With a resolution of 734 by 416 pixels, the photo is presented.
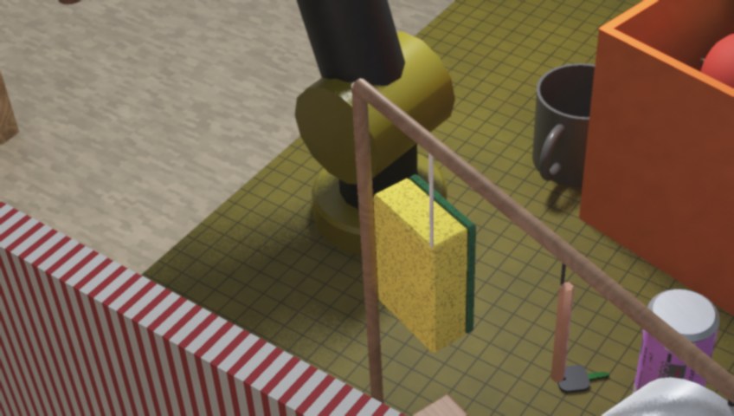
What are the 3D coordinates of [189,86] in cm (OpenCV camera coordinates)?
(-36.1, -24.7, 240.2)

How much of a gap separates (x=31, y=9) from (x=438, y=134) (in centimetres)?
165.0

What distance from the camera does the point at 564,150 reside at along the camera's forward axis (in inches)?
45.79

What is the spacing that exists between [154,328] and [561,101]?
2.721 ft

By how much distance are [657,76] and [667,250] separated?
0.178 metres

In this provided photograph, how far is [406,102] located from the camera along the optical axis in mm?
1044

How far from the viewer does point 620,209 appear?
3.612 ft

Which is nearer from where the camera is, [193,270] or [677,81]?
[677,81]

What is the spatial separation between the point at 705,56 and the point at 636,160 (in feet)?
0.557

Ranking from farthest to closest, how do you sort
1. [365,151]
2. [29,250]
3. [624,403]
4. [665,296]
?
1. [665,296]
2. [365,151]
3. [624,403]
4. [29,250]

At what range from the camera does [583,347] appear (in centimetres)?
103.3

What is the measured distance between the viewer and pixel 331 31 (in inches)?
39.73

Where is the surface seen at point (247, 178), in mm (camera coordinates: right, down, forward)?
(-220, -55, 2181)

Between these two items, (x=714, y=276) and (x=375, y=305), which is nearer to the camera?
(x=375, y=305)

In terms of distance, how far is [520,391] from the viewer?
3.282ft

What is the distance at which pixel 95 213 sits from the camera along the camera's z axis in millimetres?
2126

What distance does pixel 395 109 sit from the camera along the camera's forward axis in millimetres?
677

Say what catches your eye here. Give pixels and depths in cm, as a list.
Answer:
- sponge (421, 269): 73.4 cm
